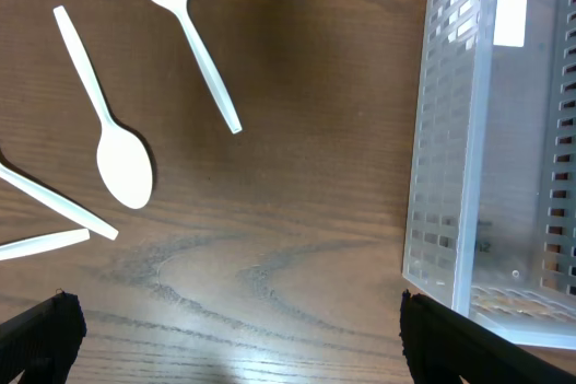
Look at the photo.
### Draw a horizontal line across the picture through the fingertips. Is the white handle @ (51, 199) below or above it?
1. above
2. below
1

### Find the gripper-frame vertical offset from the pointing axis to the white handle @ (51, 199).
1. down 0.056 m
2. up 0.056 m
1

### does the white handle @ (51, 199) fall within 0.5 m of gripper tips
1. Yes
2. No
1

